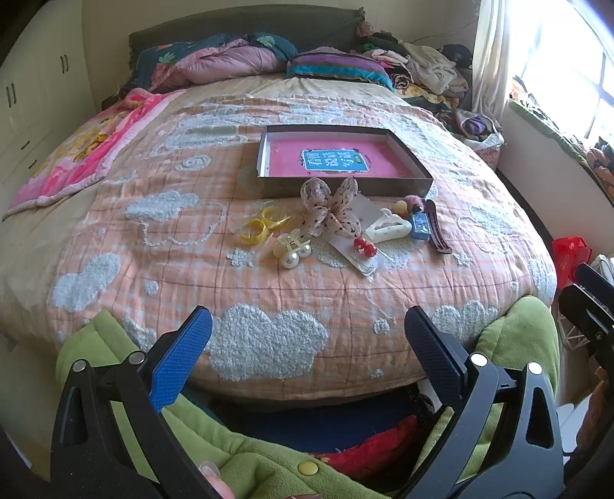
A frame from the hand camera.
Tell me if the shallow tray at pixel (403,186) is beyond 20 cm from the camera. yes
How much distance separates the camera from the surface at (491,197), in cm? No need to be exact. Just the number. 43
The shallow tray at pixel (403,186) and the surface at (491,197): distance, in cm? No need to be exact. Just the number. 28
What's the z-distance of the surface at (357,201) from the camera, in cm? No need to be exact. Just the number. 34
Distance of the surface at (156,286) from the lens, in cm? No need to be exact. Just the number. 26
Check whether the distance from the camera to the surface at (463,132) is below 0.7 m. no
